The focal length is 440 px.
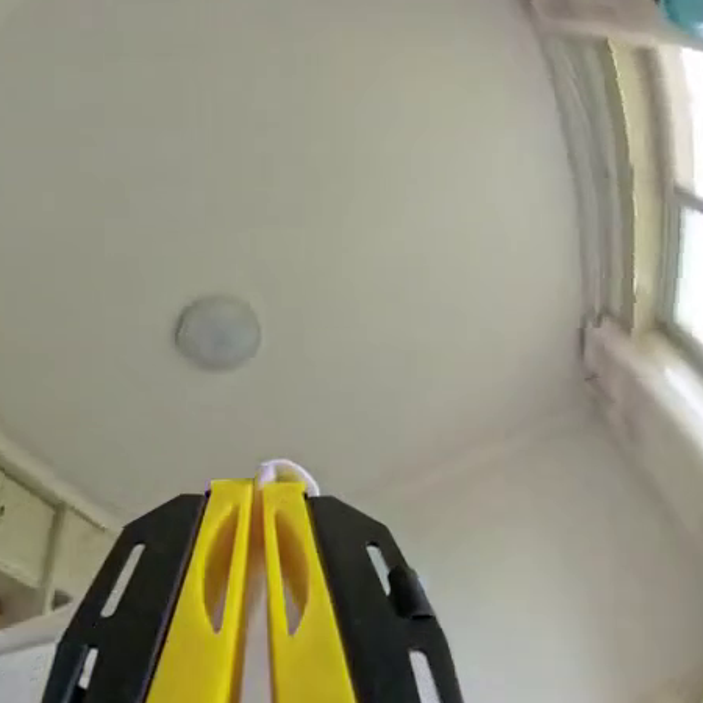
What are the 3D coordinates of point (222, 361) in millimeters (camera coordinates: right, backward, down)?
(-779, -2632, 43)

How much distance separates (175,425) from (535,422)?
9.717 feet

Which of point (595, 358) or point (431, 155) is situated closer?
point (431, 155)

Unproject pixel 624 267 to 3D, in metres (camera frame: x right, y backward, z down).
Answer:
(1.795, -2.722, -0.645)

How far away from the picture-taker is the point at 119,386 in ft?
8.251

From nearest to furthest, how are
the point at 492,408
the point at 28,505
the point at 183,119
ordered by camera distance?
the point at 183,119 → the point at 28,505 → the point at 492,408

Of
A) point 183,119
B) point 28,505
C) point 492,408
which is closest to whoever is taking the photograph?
point 183,119

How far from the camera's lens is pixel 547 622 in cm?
257.7

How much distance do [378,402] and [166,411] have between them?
148.7 centimetres

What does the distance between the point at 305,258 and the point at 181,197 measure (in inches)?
28.24

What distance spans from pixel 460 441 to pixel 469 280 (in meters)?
1.480

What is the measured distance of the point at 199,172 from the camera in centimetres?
202.2

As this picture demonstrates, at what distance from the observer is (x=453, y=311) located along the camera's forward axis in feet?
9.411

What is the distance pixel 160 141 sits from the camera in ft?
6.177

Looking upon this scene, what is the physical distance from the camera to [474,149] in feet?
7.564

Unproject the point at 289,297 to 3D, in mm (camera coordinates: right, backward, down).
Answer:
(-340, -2523, -311)

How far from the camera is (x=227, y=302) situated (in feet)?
7.990

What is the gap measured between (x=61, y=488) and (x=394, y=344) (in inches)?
107.25

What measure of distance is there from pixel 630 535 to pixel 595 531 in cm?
27.2

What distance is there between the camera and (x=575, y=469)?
335.5cm

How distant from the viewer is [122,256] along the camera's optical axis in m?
2.114

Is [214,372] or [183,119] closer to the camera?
[183,119]
